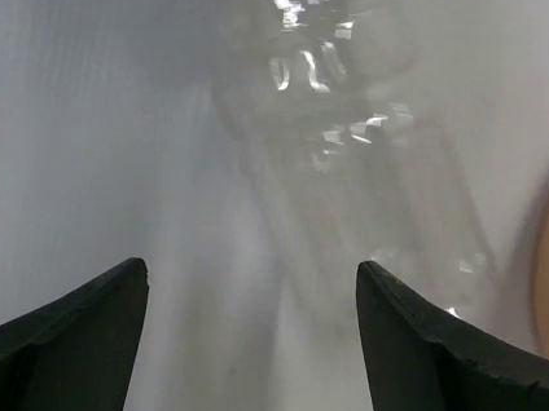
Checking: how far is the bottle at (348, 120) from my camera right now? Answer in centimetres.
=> The camera's distance to the bottle at (348, 120) comes out to 21.4 cm.
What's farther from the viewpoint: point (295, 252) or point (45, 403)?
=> Between point (295, 252) and point (45, 403), the one lying at greater depth is point (295, 252).
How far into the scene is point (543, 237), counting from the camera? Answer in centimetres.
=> The image puts point (543, 237) at a depth of 23.6 cm.
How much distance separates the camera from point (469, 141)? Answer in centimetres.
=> Measured from the camera, point (469, 141) is 22.9 cm away.
